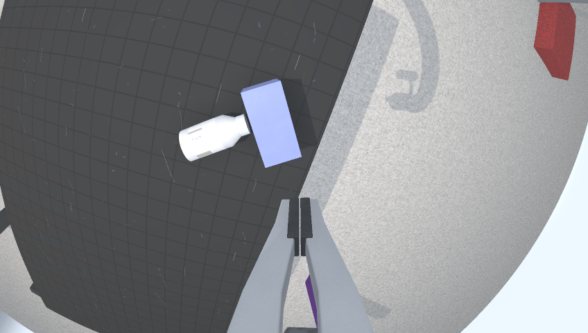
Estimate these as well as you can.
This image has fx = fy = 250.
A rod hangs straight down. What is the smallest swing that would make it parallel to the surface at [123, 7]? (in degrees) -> roughly 90°
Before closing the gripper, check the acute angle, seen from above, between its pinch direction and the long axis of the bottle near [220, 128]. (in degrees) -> roughly 15°
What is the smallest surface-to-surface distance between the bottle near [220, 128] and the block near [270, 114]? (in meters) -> roughly 0.008 meters
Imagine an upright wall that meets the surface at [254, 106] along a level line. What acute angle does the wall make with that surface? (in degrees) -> roughly 90°
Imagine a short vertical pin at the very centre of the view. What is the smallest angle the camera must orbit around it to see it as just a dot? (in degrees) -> roughly 24°
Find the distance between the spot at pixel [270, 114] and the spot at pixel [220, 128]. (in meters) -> roughly 0.074 meters
